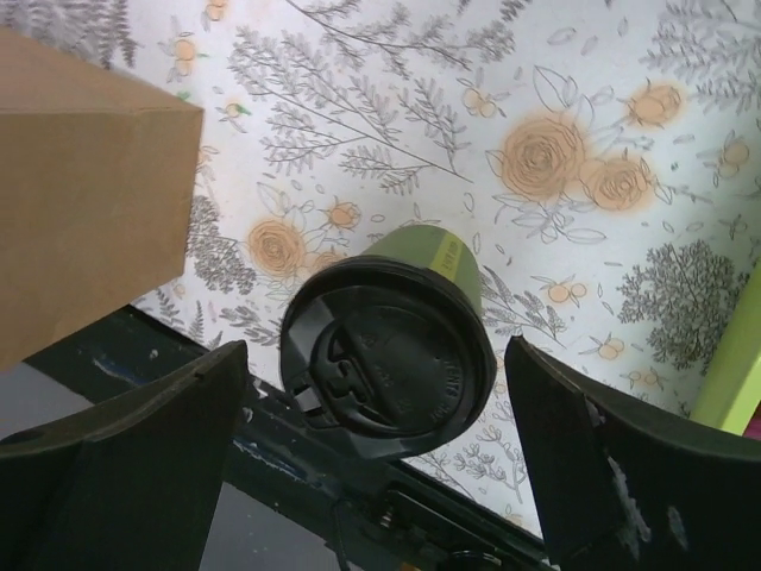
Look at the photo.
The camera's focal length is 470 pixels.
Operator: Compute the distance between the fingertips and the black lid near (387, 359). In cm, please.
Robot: It's 3.2 cm.
